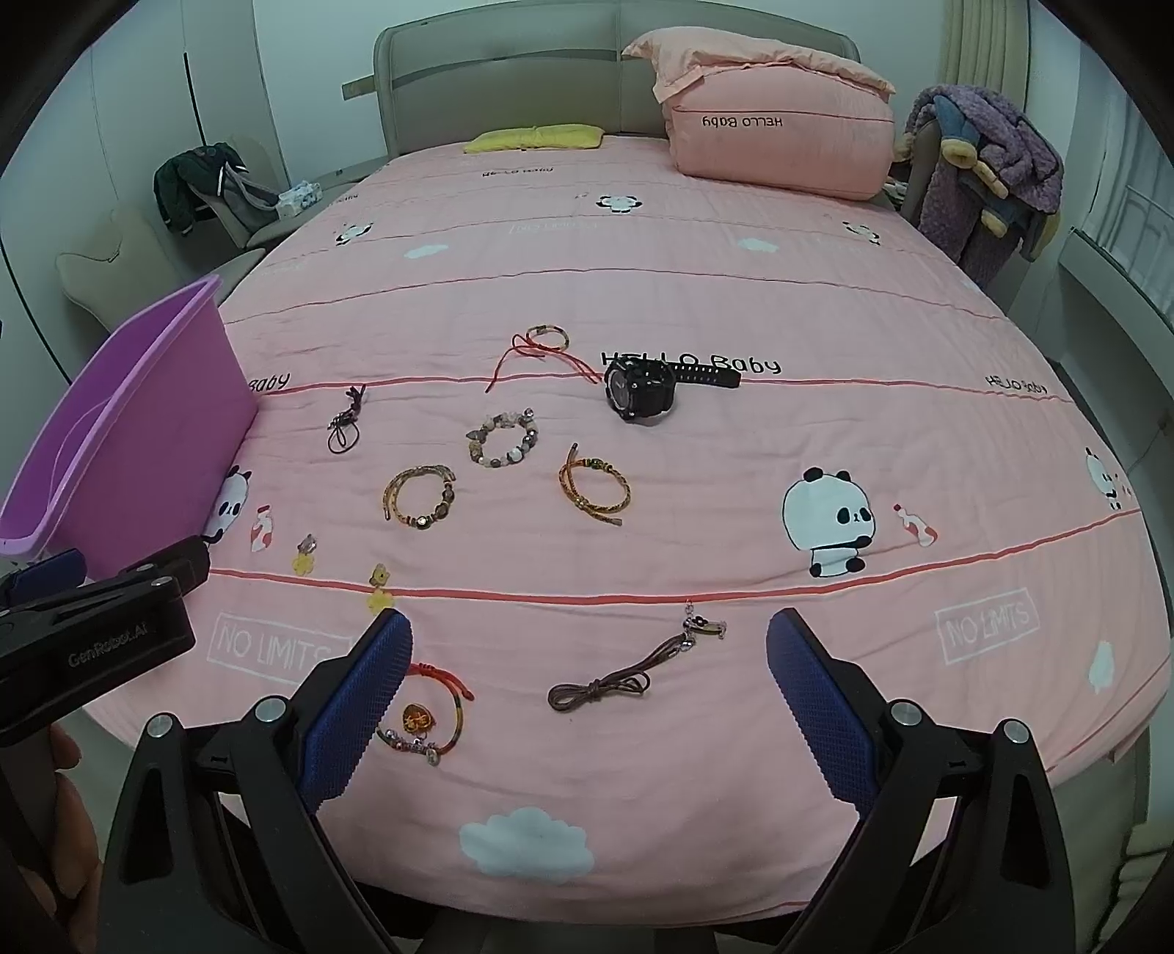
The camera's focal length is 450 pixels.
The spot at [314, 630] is 0.0 centimetres above the bed.
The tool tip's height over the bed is 15.9 centimetres.
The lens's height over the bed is 28.6 centimetres.
